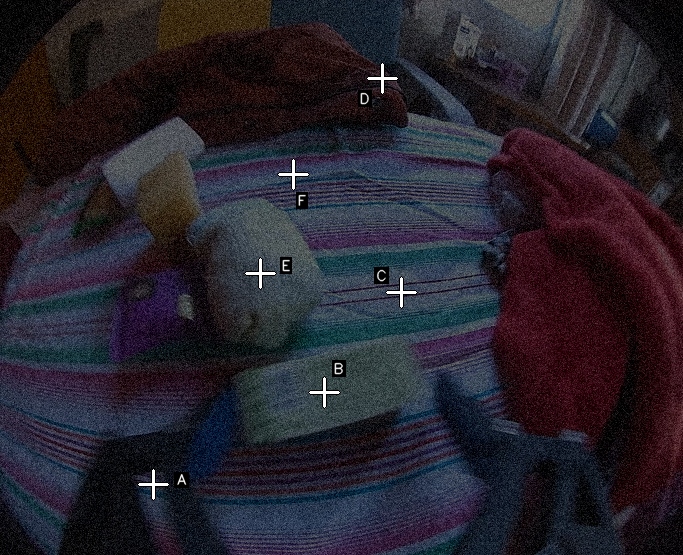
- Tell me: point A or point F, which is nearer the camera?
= point A
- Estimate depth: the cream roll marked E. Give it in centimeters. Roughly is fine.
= 10
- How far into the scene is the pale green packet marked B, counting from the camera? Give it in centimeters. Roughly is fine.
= 9
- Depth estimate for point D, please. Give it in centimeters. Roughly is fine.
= 20
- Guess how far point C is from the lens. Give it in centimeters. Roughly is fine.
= 15
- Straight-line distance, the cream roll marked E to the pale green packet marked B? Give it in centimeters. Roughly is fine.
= 5
